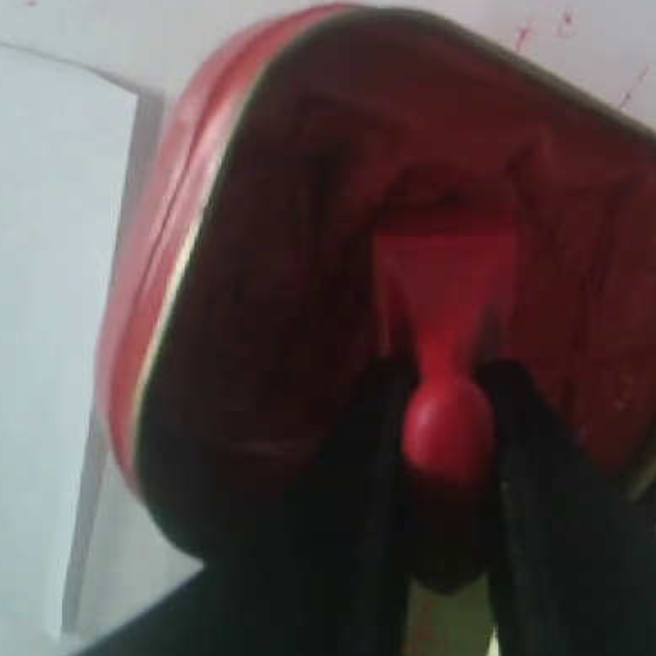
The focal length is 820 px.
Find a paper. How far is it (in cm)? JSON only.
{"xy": [17, 135], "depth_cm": 18.7}
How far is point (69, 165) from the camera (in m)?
0.19
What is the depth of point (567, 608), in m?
0.06
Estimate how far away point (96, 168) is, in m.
0.19
